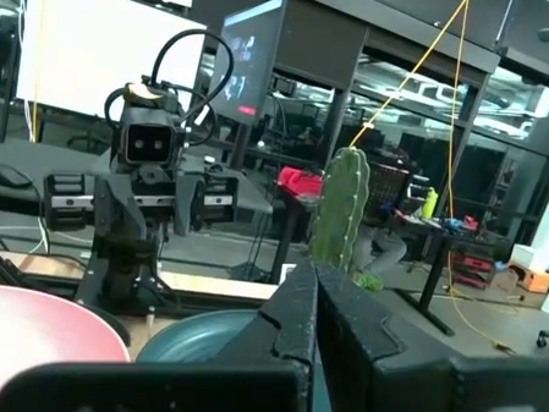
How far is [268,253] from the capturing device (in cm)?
334.6

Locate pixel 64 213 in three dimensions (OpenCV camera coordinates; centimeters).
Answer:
(-19.7, 0.7, 37.1)

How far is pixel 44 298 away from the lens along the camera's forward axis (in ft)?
0.968

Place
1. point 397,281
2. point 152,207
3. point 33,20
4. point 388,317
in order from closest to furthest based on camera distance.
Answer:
1. point 388,317
2. point 152,207
3. point 33,20
4. point 397,281

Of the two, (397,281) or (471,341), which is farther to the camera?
(397,281)

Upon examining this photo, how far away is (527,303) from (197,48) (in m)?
4.106

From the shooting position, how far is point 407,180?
247.7cm

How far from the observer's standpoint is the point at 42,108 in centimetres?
280.1

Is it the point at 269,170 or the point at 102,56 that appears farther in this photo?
the point at 269,170

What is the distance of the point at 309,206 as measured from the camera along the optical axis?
2.406 m

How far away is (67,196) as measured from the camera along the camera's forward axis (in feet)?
1.220

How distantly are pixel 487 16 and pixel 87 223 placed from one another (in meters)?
4.536

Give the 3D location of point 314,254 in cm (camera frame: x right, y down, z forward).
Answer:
(6.1, 7.4, 59.5)

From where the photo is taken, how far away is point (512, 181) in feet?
15.363

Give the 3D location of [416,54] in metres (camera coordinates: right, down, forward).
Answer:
(1.355, -1.447, 3.754)

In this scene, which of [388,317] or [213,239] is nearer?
[388,317]

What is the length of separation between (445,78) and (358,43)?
3.302 feet

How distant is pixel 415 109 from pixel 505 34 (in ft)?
4.194

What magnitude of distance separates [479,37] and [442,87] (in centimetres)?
59.6

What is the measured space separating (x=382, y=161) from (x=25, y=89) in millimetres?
2382

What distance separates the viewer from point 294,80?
3.541 meters

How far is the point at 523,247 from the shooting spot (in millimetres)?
4833

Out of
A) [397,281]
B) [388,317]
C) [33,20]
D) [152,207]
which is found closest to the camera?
[388,317]
